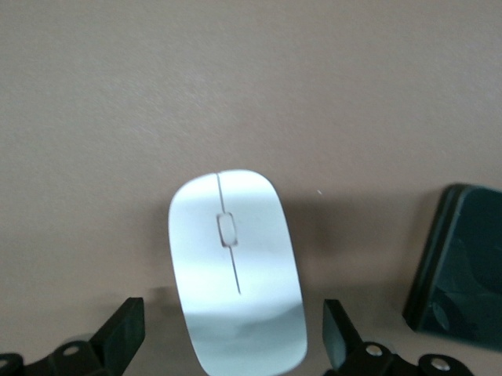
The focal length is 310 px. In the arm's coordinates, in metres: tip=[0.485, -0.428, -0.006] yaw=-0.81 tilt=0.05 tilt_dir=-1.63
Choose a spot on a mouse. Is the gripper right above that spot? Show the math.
Mouse: pixel (236, 267)
Where the gripper would land: (234, 306)
Gap right in the picture ≈ 0.002 m
Gap up in the picture ≈ 0.027 m
Picture right, in the arm's axes = (cos(yaw), sin(yaw)) = (cos(-0.81), sin(-0.81)) = (0.689, -0.724)
Picture up, in the arm's axes = (-sin(yaw), cos(yaw)) = (0.724, 0.689)
Move = gap right × picture right + gap up × picture up = 0.002 × (0.689, -0.724) + 0.027 × (0.724, 0.689) = (0.021, 0.017) m
Goal = tip + move = (0.485, -0.428) + (0.021, 0.017) = (0.506, -0.411) m
Length of the move = √(0.021² + 0.017²) = 0.027 m
Lined up (within 0.02 m)? 0.027 ≥ 0.02, so no
